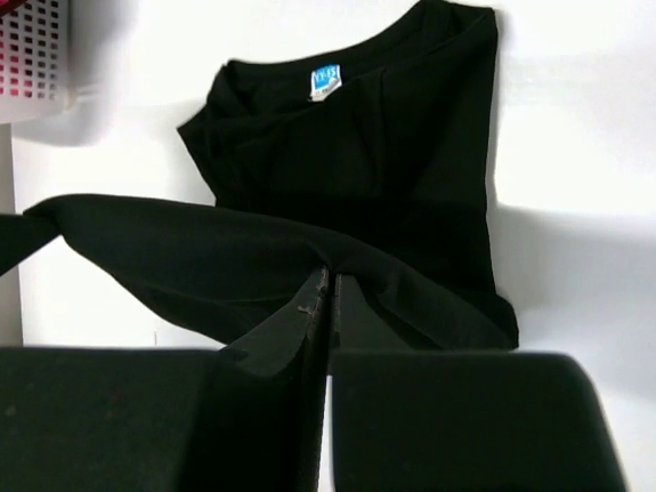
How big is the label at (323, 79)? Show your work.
True size ~ 2.2 cm
Edges: (322, 66), (326, 97)
Size in the image = sqrt((326 - 322)**2 + (97 - 66)**2) = 31 px
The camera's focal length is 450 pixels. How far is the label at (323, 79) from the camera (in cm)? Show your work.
Distance = focal length * true size / size in the image = 450 * 2.2 / 31 = 31.9 cm
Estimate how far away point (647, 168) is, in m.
0.215
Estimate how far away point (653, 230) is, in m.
0.216
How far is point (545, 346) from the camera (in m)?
0.246
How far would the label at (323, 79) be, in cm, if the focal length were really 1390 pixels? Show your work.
Distance = focal length * true size / size in the image = 1390 * 2.2 / 31 = 98.6 cm
